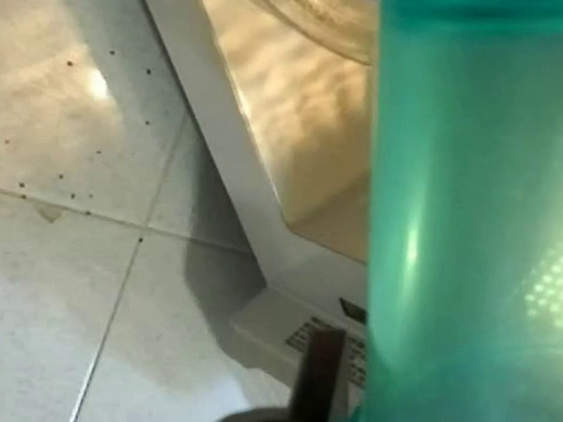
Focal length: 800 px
Q: Tell me which of point (435, 37) and point (213, 310) is more distant from the lens.
A: Point (213, 310), by depth.
Q: Judging by depth only, is the translucent green cup seen at (488, 203) nearer to the viewer than point (299, 337)?
A: Yep
Q: Of point (487, 170) and point (133, 298), which sits deeper in the scene?
A: That's point (133, 298).
Q: How far is point (148, 350) from where the picture was taken, in mm?
A: Its depth is about 334 millimetres.
Q: Estimate how far the translucent green cup seen at (488, 203) lies from point (487, 170) in the physical scene. [mm]
A: Estimated: 5 millimetres.
